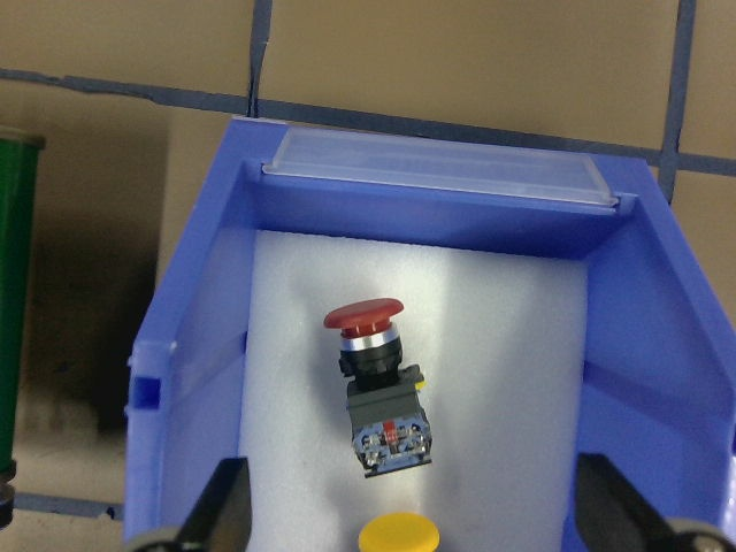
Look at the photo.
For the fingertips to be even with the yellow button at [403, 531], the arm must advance 9.0 cm.
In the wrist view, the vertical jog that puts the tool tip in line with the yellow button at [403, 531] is 7.6 cm down.
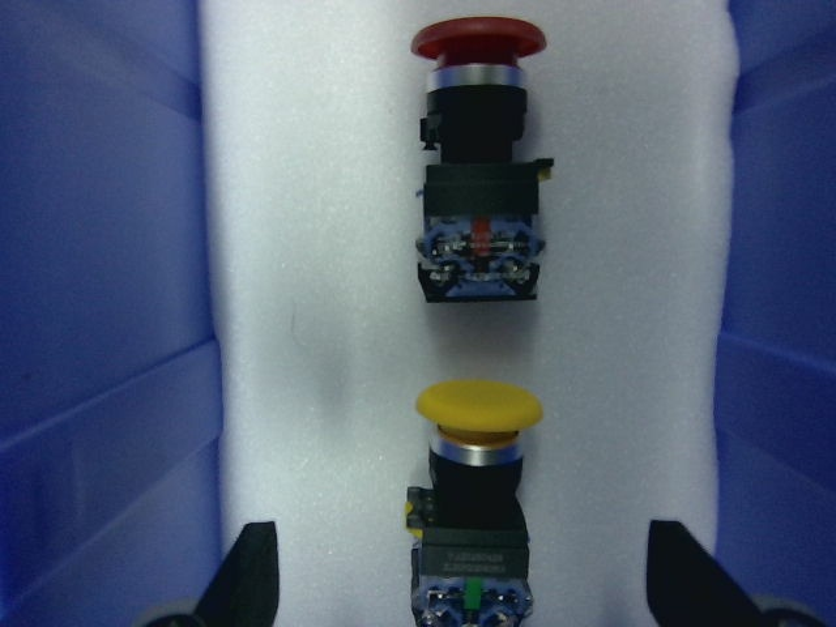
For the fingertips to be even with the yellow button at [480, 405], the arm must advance 3.3 cm.
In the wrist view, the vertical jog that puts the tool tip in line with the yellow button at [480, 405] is 2.6 cm up.
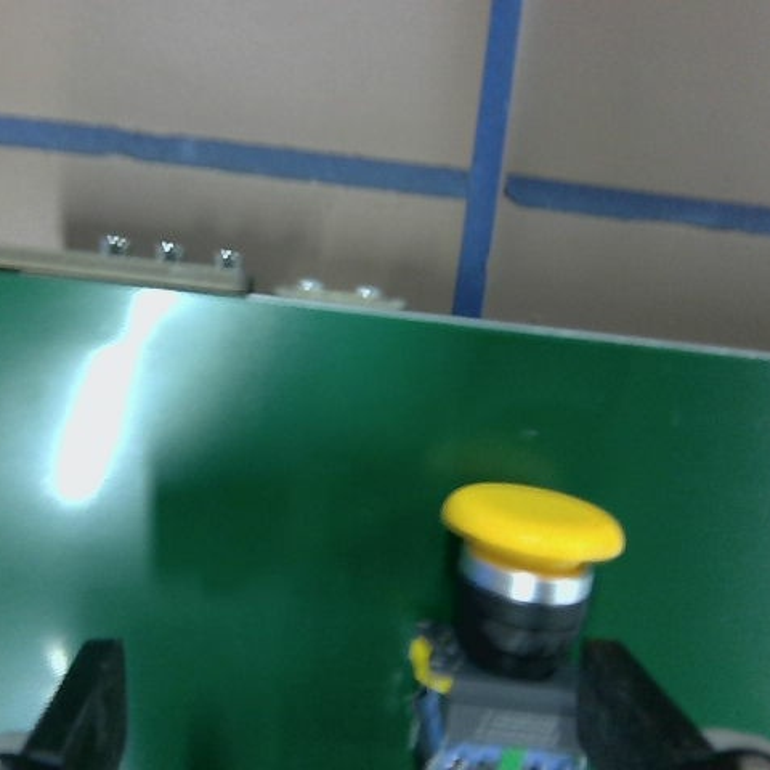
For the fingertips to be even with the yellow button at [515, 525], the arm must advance 2.1 cm.
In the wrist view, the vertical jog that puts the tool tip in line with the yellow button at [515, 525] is 2.2 cm up.
